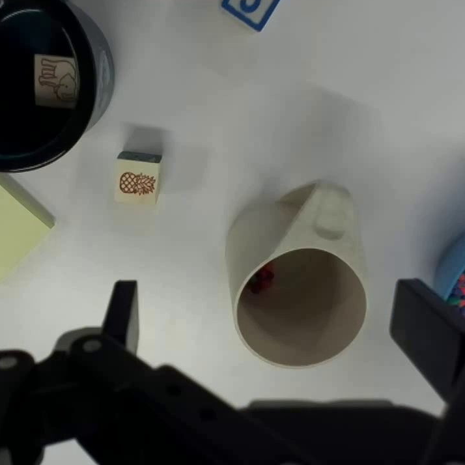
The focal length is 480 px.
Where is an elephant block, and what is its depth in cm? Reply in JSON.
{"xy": [56, 81], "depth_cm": 30.6}
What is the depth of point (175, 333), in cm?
40.9
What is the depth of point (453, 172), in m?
0.35
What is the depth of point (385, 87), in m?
0.33
